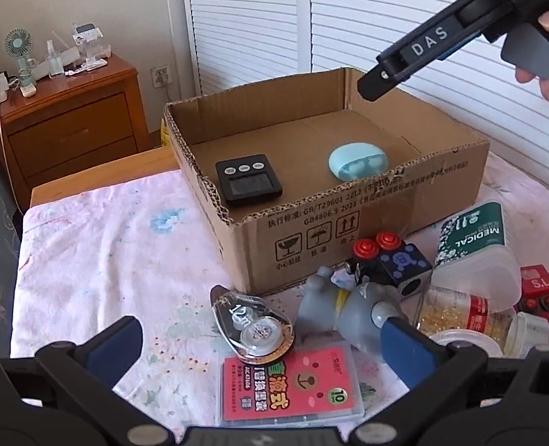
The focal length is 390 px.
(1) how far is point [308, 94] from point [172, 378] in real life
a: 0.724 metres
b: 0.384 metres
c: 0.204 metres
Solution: b
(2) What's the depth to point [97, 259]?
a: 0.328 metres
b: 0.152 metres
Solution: a
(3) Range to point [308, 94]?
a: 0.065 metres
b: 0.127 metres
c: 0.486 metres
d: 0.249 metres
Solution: c
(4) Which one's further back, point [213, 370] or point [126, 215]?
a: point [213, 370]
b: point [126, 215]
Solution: b
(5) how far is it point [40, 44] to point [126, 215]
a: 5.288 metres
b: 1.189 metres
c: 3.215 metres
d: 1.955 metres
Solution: b
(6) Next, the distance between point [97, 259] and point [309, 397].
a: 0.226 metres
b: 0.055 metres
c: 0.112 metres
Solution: a
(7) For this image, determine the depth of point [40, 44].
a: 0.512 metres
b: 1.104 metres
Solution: b
